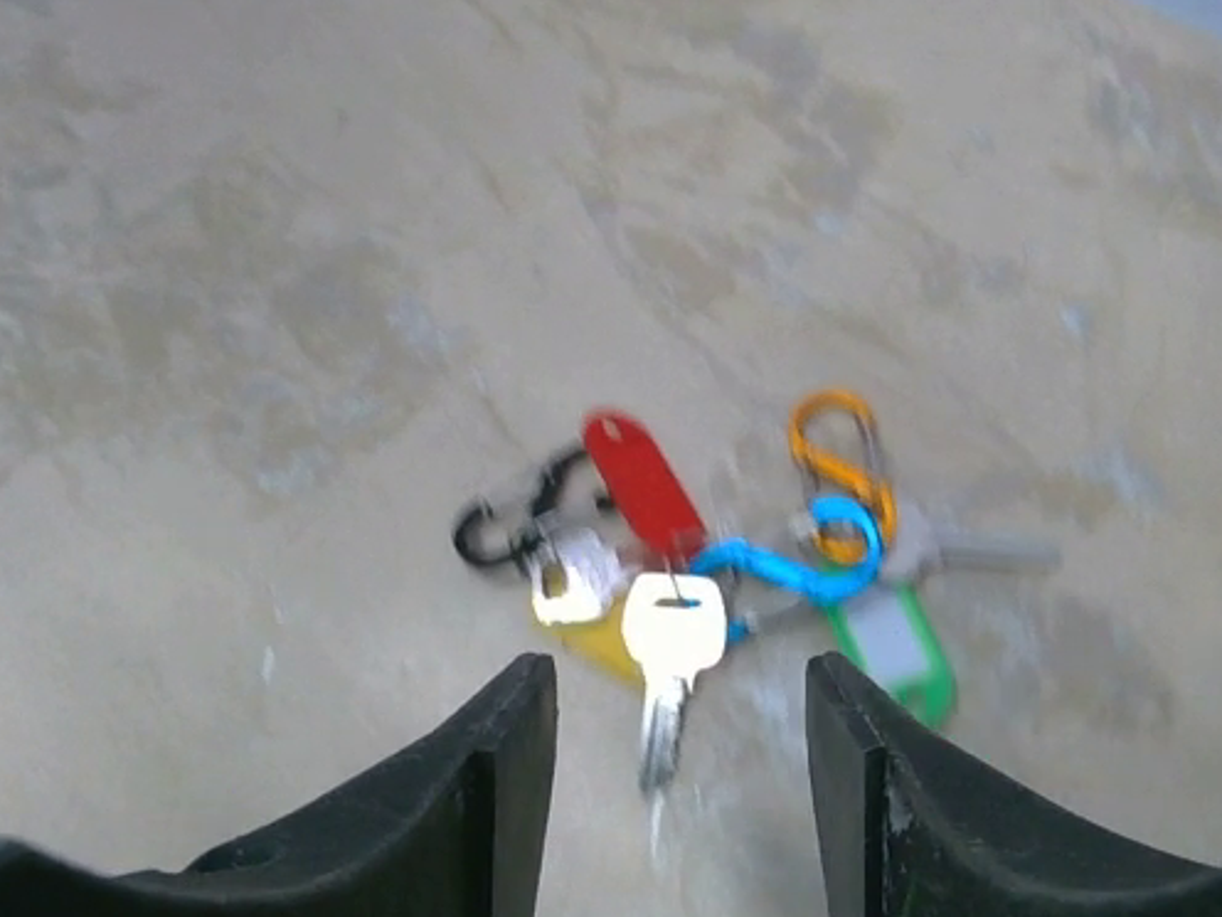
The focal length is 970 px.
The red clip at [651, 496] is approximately 2 cm in width.
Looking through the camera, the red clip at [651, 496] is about 25 cm away.
